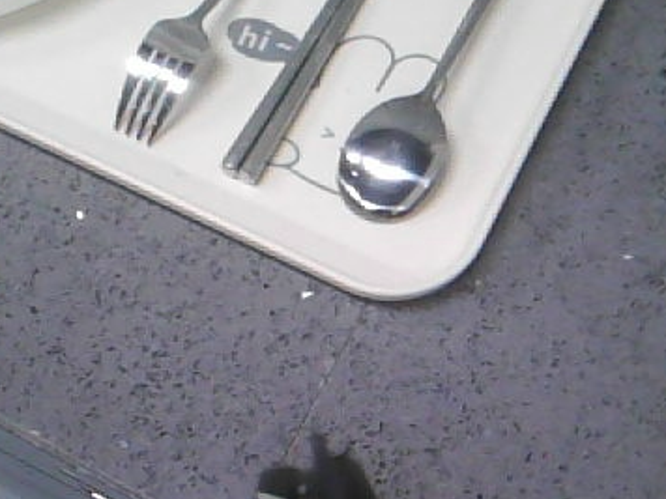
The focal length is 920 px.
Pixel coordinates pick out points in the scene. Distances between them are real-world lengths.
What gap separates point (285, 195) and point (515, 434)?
117mm

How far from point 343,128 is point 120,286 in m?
0.103

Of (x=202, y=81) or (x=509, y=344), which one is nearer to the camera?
(x=509, y=344)

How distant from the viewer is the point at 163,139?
0.346 m

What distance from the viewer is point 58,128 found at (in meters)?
0.346

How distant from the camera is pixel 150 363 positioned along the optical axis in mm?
310

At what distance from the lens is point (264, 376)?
30.9cm

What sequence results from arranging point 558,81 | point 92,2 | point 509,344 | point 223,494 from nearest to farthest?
point 223,494, point 509,344, point 558,81, point 92,2

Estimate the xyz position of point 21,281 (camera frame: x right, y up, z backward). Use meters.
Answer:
(-0.110, -0.011, -0.323)

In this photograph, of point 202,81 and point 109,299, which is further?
point 202,81

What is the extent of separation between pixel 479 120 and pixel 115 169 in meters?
0.137

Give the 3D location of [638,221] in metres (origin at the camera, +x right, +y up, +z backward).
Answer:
(0.109, 0.010, -0.335)

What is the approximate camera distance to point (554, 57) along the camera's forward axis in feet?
1.192

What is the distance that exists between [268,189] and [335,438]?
0.095 metres

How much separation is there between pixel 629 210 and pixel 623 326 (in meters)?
0.045

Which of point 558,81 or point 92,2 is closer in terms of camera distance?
point 558,81

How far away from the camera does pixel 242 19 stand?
0.372m

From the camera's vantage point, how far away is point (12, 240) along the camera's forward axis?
1.082ft

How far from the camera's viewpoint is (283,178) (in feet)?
1.118

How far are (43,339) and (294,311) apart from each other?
0.285ft

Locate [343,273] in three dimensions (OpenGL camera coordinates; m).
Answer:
(0.004, -0.008, -0.319)

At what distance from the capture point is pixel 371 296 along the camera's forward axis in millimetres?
313

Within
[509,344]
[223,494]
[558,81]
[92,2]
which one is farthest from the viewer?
[92,2]
